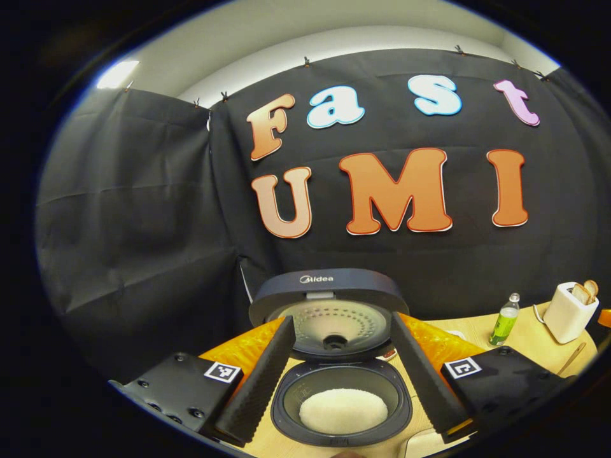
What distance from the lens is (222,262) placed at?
95.7 cm

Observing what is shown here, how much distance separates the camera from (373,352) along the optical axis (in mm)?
279

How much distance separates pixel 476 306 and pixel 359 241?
529mm

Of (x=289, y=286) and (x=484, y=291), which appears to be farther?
(x=484, y=291)

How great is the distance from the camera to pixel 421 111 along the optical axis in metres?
0.494

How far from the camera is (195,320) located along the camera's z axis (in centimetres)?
71.9

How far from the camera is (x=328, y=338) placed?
28.4 cm

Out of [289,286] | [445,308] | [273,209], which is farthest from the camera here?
[273,209]

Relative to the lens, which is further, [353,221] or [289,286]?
[353,221]

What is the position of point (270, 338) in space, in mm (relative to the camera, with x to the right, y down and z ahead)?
(-25, 77, 110)

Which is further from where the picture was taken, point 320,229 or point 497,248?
point 320,229

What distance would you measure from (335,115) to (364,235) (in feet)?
1.722

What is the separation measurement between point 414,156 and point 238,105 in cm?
98.6

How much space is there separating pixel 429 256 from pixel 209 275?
91.8 centimetres

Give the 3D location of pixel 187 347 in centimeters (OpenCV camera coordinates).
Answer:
(-54.6, 57.4, 63.0)

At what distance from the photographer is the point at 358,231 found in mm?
672

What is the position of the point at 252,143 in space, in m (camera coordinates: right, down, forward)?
(-0.265, -0.461, 0.876)

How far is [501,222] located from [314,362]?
2.233ft

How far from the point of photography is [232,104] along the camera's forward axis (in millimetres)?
935

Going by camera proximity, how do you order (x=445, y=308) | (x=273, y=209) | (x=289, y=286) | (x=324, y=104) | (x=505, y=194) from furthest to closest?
(x=273, y=209) > (x=324, y=104) > (x=445, y=308) > (x=505, y=194) > (x=289, y=286)

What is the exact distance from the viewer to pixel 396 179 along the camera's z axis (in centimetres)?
57.4

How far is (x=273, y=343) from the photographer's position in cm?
10.2

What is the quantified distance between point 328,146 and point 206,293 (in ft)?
2.878
